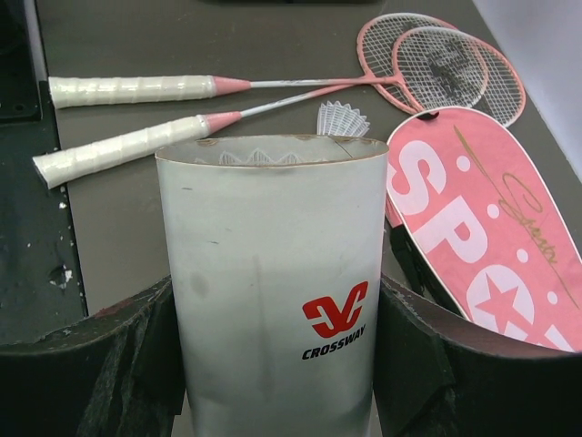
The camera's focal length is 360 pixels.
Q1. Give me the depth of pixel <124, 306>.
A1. 9.2cm.

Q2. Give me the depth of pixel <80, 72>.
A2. 38.3cm.

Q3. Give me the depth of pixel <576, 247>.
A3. 50.2cm.

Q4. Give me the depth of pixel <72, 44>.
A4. 39.2cm.

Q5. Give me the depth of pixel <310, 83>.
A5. 45.6cm.

